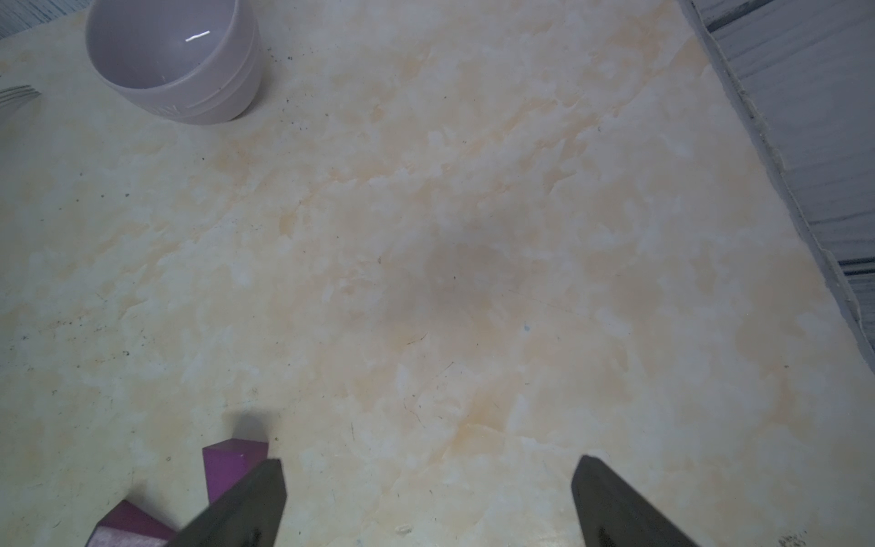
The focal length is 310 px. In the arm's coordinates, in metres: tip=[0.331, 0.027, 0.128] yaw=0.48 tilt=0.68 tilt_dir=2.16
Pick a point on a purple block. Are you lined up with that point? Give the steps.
Purple block: at (232, 456)
Going straight down, the gripper lands at: (448, 408)
Error right in the picture ≈ -0.137 m
Error up in the picture ≈ -0.027 m
Picture right, in the arm's axes = (cos(yaw), sin(yaw)) = (cos(0.48), sin(0.48)) = (0.887, 0.462)
Picture up, in the arm's axes = (-sin(yaw), cos(yaw)) = (-0.462, 0.887)
Move = error right × picture right + error up × picture up = -0.137 × (0.887, 0.462) + (-0.027) × (-0.462, 0.887) = (-0.109, -0.087) m
Goal = tip + move = (0.331, 0.027) + (-0.109, -0.087) = (0.222, -0.060) m
Distance to move = √((-0.109)² + (-0.087)²) = 0.139 m
Lined up (within 0.02 m)? 0.139 ≥ 0.02, so no
